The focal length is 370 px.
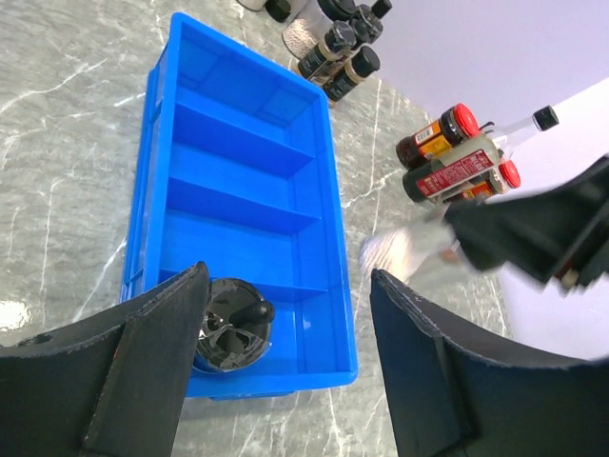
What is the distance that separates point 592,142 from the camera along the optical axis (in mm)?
790

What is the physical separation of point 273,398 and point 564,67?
2.844 ft

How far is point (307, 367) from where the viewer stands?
389 mm

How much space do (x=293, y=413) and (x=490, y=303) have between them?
533mm

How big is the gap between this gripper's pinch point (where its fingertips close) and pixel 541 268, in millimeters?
185

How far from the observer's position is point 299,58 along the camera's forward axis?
615 mm

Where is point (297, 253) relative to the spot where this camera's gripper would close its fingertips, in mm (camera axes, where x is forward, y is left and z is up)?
(293, 1, -9)

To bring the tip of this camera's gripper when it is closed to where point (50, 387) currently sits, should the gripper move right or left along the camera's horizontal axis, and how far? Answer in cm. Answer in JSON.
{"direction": "left", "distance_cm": 3.4}

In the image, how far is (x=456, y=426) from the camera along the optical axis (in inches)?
2.64

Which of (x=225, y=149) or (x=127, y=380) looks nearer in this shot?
(x=127, y=380)

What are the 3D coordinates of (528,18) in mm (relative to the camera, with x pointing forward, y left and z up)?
(672, -411, 387)

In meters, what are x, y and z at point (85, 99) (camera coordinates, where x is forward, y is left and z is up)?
(0.360, 0.213, 0.128)

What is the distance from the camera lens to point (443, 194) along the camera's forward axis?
2.378 feet

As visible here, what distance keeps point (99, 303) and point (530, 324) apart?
0.84 meters

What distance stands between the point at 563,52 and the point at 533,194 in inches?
27.88

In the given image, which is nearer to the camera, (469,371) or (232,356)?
(469,371)

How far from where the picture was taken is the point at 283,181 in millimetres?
484

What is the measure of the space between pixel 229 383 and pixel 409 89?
0.75m

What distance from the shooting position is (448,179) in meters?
0.63

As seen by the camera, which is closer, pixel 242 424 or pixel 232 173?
pixel 242 424

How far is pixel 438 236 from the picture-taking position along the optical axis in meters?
0.29

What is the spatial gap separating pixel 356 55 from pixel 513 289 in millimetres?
637

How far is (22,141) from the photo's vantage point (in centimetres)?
31.2

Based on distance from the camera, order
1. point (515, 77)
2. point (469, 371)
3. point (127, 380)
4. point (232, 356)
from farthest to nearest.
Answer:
point (515, 77) → point (232, 356) → point (127, 380) → point (469, 371)

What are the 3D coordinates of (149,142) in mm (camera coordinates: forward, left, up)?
(360, 149, 86)

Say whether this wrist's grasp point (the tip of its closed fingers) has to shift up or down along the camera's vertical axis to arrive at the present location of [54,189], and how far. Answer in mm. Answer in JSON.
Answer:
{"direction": "up", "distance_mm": 53}

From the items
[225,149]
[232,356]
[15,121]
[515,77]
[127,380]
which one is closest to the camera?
[127,380]
